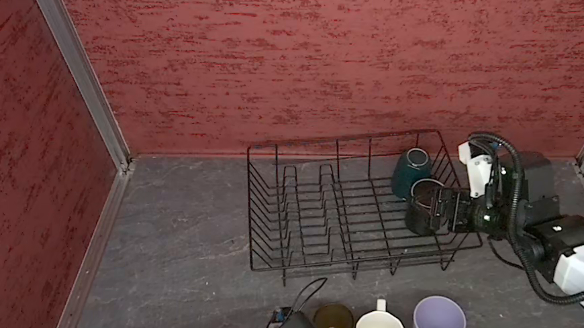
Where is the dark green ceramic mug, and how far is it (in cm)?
(415, 165), 105.0 cm
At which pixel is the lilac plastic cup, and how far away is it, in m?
(438, 321), 0.851 m
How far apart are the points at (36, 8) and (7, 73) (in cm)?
17.0
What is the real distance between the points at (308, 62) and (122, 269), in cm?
59.6
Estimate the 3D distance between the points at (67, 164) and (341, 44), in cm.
63.0
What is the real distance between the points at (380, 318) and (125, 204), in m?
0.682
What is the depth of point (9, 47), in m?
0.839
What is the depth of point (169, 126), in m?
1.201
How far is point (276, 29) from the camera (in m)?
0.992
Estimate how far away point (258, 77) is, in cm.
108.3
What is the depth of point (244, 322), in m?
0.948
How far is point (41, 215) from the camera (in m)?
0.917
